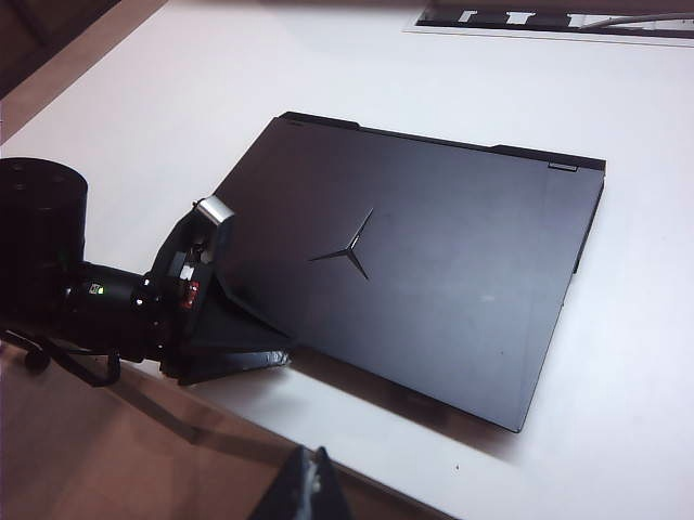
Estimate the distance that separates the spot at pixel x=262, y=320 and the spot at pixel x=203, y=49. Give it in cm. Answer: 59
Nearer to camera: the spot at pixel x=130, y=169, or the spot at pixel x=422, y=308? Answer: spot at pixel x=422, y=308
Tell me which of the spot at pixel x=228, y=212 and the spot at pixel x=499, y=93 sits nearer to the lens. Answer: spot at pixel x=228, y=212
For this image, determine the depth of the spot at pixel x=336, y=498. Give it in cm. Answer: 8
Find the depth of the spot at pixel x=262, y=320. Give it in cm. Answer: 36
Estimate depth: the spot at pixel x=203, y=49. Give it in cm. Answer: 78
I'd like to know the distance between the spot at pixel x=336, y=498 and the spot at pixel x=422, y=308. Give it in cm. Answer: 31
